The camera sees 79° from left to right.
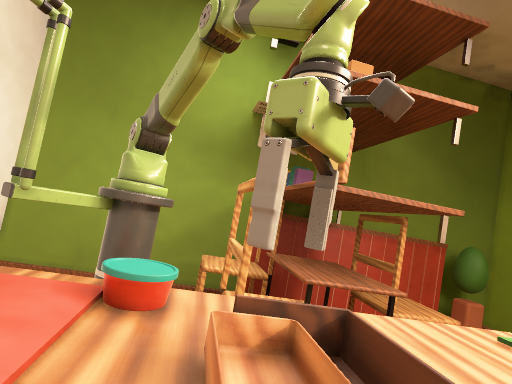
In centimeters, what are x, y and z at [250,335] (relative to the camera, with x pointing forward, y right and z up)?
(32.1, -0.6, -14.9)

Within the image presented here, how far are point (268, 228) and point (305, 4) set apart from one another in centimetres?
24.0

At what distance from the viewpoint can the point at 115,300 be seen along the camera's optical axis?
1.307 ft

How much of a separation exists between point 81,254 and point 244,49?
8.989 feet

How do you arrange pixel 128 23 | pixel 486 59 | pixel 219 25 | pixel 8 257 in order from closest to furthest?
pixel 219 25 → pixel 8 257 → pixel 128 23 → pixel 486 59

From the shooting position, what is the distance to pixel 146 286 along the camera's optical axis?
401 millimetres

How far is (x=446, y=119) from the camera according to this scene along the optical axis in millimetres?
2085

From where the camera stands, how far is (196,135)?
10.805 ft

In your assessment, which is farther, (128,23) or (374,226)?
(374,226)

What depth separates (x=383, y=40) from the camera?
2248 mm

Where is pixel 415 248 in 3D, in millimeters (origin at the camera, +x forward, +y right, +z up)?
(3584, 1851, -656)

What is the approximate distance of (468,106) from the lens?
1879mm

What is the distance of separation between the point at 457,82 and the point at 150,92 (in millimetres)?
3761

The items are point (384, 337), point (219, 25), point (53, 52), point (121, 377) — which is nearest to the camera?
point (121, 377)

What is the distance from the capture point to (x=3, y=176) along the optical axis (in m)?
2.805

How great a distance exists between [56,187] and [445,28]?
137.51 inches

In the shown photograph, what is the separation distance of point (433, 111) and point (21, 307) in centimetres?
227.0

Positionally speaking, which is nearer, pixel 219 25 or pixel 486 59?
pixel 219 25

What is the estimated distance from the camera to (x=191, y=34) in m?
3.323

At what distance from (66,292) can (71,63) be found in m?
3.433

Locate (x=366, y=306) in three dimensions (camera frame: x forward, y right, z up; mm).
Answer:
(3441, 1231, -1276)

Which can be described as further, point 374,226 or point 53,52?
point 374,226

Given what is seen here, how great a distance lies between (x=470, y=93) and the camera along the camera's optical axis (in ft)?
13.036
